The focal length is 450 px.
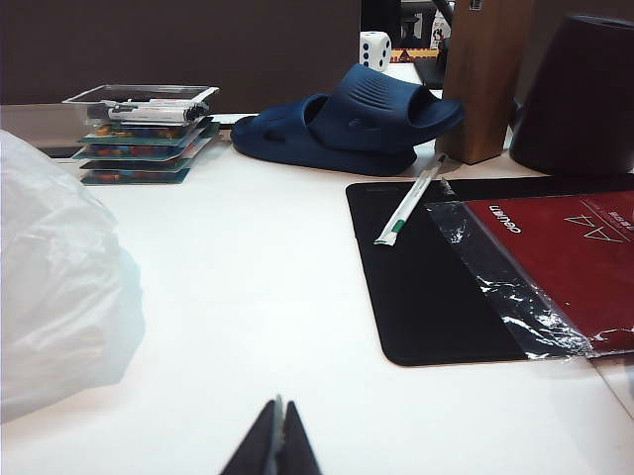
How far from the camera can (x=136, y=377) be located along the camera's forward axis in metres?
0.295

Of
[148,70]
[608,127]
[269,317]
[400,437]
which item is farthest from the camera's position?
[148,70]

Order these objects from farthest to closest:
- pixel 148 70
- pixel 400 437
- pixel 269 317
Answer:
1. pixel 148 70
2. pixel 269 317
3. pixel 400 437

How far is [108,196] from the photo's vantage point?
1.749ft

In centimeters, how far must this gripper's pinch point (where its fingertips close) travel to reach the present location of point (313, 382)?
20.0

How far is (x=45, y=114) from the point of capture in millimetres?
696

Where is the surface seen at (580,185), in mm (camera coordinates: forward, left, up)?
(519, -295, 58)

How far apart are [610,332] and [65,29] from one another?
77.1 cm

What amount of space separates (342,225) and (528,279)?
0.181 metres

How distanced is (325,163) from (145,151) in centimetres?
22.6

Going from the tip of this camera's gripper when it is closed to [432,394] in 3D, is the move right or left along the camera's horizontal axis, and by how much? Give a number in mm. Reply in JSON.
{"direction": "right", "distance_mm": 76}

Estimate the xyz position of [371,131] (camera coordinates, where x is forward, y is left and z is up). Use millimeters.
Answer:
(538, -59, 126)

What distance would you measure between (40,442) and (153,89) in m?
0.507

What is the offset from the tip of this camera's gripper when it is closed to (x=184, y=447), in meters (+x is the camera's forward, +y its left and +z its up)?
(0.155, 0.067, -0.080)

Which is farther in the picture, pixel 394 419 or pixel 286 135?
pixel 286 135

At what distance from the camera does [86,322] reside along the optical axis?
274mm

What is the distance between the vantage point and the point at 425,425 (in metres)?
0.260

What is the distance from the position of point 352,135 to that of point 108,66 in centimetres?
41.6

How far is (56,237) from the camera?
29.6 cm

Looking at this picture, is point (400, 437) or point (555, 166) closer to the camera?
point (400, 437)

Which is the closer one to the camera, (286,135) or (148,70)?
(286,135)

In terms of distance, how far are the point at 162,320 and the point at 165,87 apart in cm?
40.7

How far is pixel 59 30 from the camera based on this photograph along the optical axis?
2.179ft

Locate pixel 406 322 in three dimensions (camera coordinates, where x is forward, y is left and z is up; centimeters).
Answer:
(33.1, -6.2, -6.3)

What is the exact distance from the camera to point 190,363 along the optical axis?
11.97 inches

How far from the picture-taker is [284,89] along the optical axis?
28.55 inches

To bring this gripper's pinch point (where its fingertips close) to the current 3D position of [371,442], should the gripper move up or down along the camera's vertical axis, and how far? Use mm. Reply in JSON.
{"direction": "down", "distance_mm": 78}
